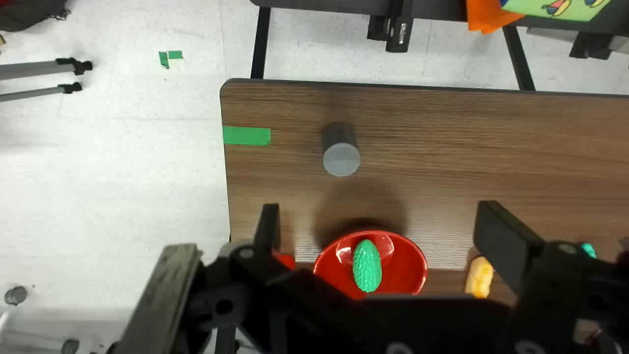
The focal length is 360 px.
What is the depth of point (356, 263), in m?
0.532
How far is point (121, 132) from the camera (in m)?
1.206
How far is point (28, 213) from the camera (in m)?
1.377
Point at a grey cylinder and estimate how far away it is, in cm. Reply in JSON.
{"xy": [341, 154], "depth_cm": 40.6}
